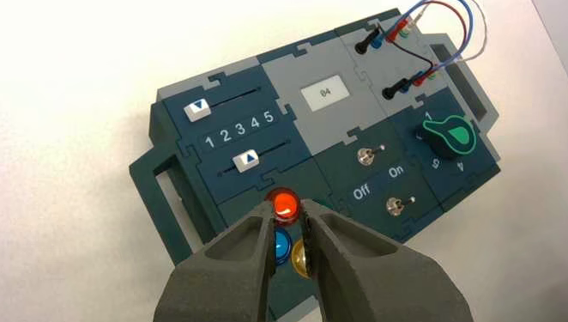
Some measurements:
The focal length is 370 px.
Which has the larger distance to the camera, the point at (491,55) or the point at (355,83)?
=> The point at (491,55)
For this image, determine the depth of the point at (186,222). Report lengths in mm.
=> 366 mm
In this picture, how far from the camera is the box @ (330,127)? Report lengths in mm.
=> 360 mm
Can you tell how far the point at (146,24) is from the camera? Report lengths in mm.
=> 413 mm
What's the distance from my viewpoint to the point at (558,208)? Report lengths in mm.
=> 559 mm
